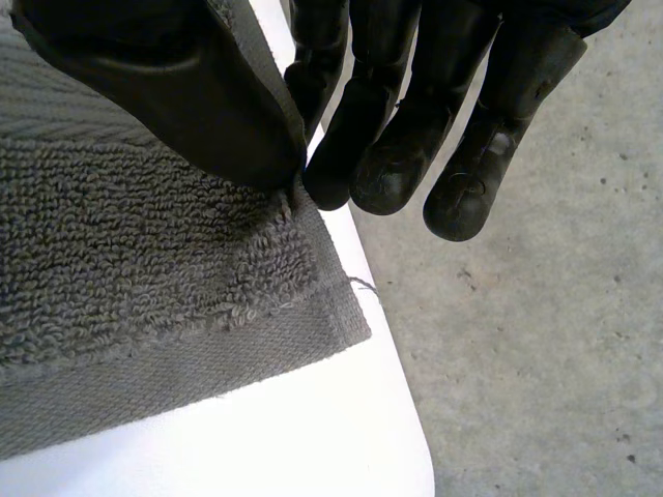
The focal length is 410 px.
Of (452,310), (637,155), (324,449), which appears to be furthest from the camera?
(452,310)

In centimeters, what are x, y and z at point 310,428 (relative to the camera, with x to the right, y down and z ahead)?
(-1.3, 13.1, 29.1)

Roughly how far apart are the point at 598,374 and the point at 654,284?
0.107 m

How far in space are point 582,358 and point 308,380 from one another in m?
0.308

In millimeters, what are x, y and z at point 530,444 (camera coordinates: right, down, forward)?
(230, 226, 458)

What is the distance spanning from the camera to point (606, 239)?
405 mm

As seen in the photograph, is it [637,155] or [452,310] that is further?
[452,310]

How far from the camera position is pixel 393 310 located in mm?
501

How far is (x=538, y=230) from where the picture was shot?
0.428 m

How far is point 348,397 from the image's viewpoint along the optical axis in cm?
36.0

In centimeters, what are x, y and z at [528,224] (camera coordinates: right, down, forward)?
(21.3, -2.2, 43.0)

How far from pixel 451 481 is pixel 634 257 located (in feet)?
1.092

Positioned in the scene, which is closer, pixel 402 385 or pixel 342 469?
pixel 342 469

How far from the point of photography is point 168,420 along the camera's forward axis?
189 mm

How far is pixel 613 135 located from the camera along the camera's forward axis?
39.1cm

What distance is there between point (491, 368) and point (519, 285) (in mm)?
102

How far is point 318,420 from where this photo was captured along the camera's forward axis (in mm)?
304

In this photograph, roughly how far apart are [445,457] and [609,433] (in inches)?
7.04

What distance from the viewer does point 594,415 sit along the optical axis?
0.429 metres

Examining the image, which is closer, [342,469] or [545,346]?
[342,469]

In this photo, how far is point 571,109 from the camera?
40.2cm

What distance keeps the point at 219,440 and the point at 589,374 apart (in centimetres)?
39.7

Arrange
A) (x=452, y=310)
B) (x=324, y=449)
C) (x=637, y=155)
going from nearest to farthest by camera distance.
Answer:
1. (x=324, y=449)
2. (x=637, y=155)
3. (x=452, y=310)
